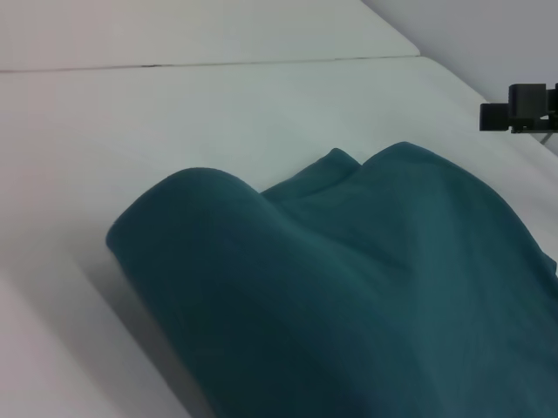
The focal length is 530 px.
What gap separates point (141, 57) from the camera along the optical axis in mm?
384

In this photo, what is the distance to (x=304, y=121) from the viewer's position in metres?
0.427

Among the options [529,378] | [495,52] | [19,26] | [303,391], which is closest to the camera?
[303,391]

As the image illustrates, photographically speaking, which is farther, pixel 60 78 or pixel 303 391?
pixel 60 78

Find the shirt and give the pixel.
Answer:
(349, 296)

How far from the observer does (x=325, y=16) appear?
0.651 m

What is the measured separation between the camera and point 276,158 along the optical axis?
14.47 inches

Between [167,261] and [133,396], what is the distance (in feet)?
0.170

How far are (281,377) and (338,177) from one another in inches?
7.55

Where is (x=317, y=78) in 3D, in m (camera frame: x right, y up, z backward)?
(0.042, 0.127, -0.503)

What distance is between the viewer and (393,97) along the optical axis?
55.6cm

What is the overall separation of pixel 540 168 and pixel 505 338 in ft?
1.151

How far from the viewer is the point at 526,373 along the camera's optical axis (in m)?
0.304

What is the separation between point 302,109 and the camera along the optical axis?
1.448 ft

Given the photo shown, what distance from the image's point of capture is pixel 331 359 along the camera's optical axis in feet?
0.607

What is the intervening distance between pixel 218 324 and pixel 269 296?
0.023 meters

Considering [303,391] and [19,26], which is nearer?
[303,391]

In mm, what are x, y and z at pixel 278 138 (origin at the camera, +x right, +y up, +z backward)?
(4, 54, -389)
